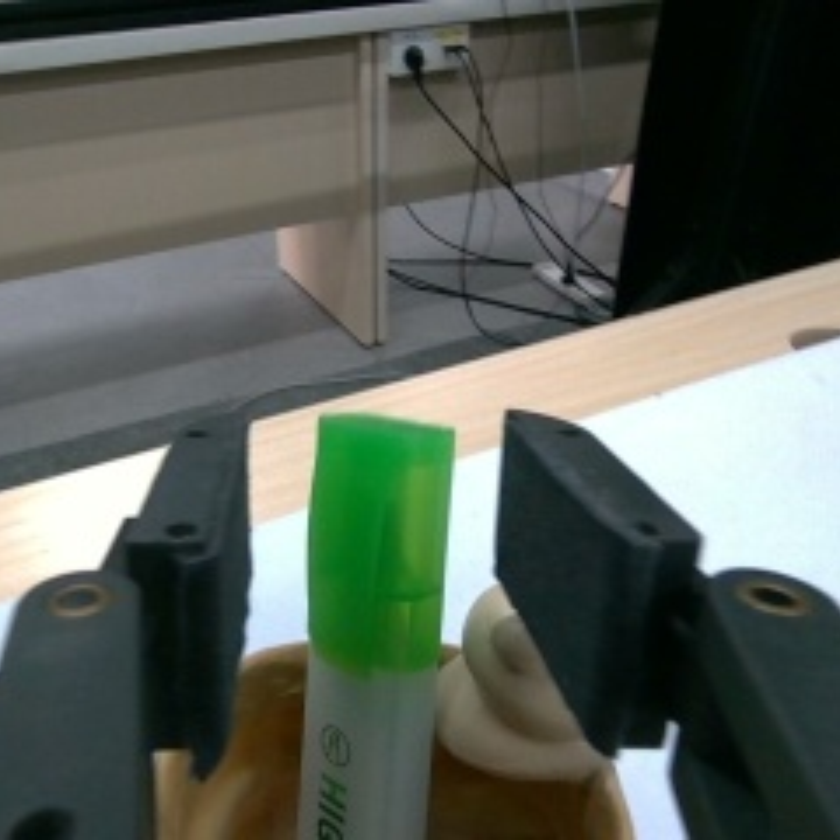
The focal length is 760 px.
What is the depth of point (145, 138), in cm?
138.8
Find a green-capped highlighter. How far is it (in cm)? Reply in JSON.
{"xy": [383, 460], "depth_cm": 9.0}
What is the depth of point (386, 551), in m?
0.091
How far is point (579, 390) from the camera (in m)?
0.397
